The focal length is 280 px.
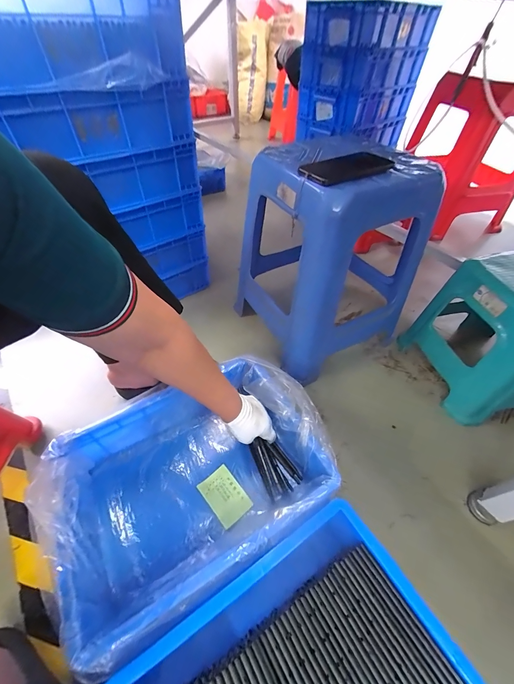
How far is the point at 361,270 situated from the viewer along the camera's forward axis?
0.801 metres

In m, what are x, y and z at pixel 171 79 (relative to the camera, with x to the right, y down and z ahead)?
(-0.168, -0.519, 0.557)

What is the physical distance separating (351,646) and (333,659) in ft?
0.085

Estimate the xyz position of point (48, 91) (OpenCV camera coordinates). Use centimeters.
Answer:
(-34.4, -41.4, 46.5)

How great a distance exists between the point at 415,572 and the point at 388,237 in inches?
33.79

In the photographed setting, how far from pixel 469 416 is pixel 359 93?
1.094 m

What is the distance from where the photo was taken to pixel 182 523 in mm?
492

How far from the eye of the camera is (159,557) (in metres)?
0.467

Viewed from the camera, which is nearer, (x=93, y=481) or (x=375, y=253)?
(x=93, y=481)

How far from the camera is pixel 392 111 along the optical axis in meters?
1.096

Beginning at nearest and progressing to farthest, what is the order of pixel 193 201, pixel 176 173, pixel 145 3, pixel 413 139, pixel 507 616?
pixel 507 616, pixel 145 3, pixel 176 173, pixel 193 201, pixel 413 139

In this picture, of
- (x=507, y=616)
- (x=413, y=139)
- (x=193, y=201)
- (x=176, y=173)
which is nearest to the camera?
(x=507, y=616)

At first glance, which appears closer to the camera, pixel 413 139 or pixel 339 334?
pixel 339 334

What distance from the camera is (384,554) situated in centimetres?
39.5

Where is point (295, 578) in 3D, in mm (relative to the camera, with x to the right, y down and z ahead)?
(62, 379, 452)

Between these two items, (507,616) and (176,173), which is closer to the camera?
(507,616)

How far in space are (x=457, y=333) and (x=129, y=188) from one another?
3.177 feet

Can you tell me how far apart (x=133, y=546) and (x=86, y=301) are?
451 mm

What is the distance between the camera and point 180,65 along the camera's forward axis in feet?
1.829

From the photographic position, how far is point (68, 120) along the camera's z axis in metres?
0.501

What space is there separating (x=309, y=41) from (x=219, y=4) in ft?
4.792

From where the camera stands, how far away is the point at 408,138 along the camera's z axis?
1.287 meters

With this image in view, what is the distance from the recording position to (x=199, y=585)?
1.233ft
